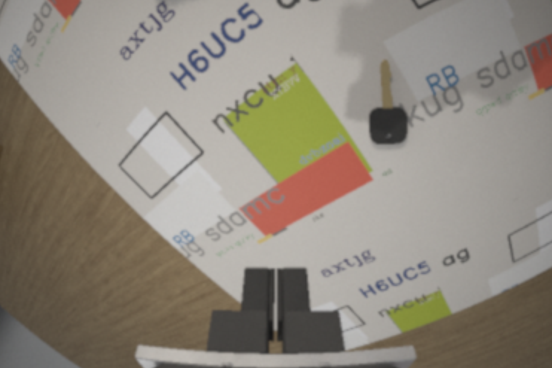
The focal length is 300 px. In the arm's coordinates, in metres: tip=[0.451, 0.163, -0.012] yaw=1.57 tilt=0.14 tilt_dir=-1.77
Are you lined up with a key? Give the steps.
Key: at (387, 115)
Spot straight below the gripper: (292, 189)
Gap right in the image ~ 0.053 m
Gap up in the image ~ 0.058 m
Image right, in the arm's axes = (cos(yaw), sin(yaw)) = (cos(1.57), sin(1.57)) = (0.001, 1.000)
Image up, in the arm's axes = (-sin(yaw), cos(yaw)) = (-1.000, 0.001)
Move = gap right * image right + gap up * image up = 0.053 * (0.001, 1.000) + 0.058 * (-1.000, 0.001) = (-0.058, 0.053) m
Goal = tip + move = (0.451, 0.163) + (-0.058, 0.053) = (0.393, 0.216) m
Length of the move = sqrt((-0.058)**2 + 0.053**2) = 0.079 m
Lined up (within 0.02 m)? 0.079 >= 0.02, so no
